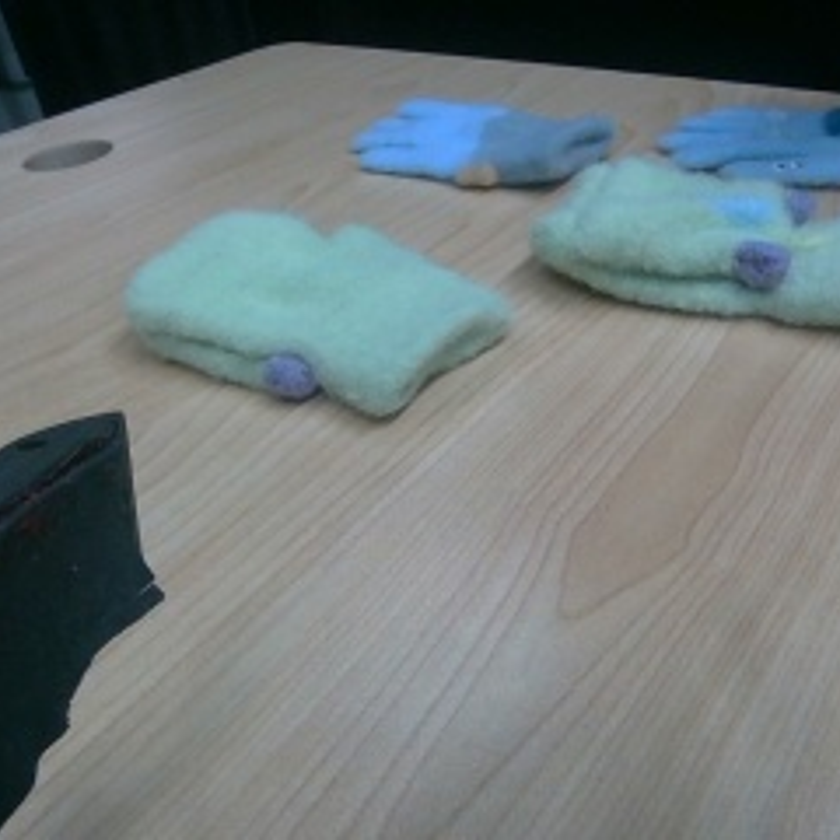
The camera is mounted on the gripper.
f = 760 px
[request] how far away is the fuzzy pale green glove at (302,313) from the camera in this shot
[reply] around 228mm
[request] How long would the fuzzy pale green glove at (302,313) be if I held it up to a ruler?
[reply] around 115mm
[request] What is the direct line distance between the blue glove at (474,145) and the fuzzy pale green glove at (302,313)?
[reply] around 167mm
